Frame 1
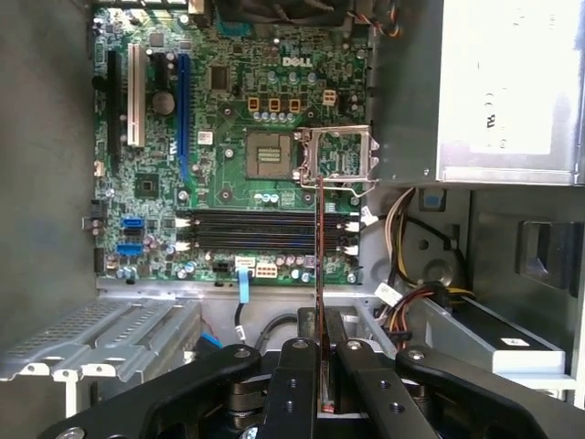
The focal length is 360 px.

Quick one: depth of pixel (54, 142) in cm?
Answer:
about 27.5 cm
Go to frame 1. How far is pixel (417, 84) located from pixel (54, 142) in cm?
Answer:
about 26.6 cm
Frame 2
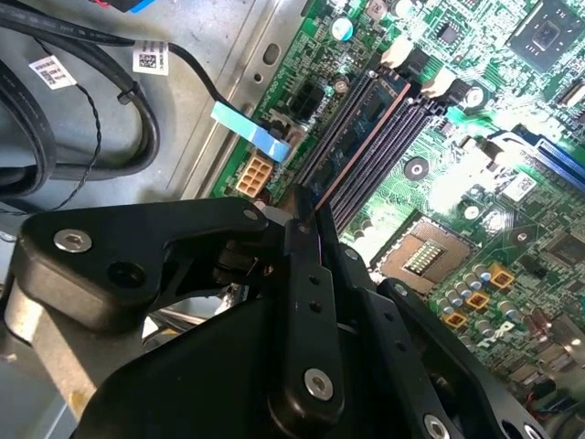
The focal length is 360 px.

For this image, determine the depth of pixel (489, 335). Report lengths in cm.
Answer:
about 22.1 cm
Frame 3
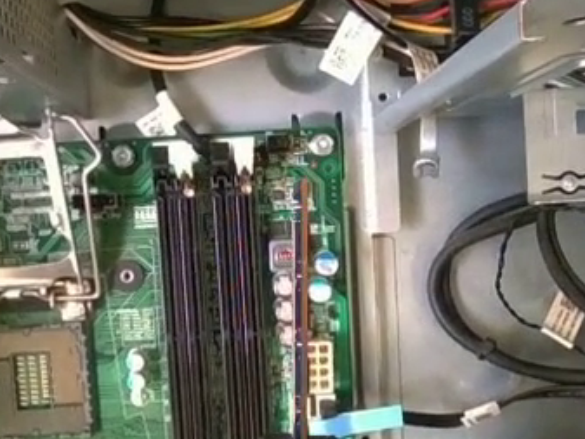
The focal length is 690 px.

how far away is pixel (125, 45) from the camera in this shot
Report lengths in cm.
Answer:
about 23.9 cm
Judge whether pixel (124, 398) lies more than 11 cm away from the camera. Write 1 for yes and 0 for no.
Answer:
1
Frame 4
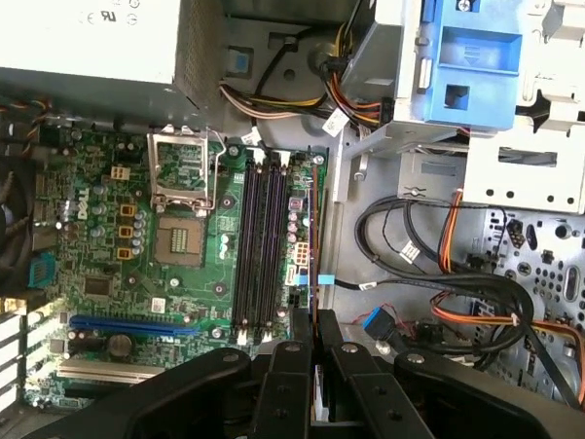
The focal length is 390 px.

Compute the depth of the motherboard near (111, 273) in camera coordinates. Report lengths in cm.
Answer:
about 32.0 cm
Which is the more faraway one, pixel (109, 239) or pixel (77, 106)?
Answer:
pixel (109, 239)
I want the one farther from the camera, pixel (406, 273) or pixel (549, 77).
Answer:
pixel (406, 273)
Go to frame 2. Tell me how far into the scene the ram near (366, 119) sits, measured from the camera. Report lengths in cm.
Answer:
about 15.6 cm
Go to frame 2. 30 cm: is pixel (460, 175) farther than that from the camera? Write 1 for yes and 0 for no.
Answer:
0
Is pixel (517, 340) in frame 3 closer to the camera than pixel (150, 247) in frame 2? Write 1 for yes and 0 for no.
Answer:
0
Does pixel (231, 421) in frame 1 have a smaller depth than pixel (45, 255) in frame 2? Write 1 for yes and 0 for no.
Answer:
0
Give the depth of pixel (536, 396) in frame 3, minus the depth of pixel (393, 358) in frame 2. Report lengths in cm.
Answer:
17.8 cm
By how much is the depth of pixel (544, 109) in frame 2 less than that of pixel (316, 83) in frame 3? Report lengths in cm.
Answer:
10.3 cm
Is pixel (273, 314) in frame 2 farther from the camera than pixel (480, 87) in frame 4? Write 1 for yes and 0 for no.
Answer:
0
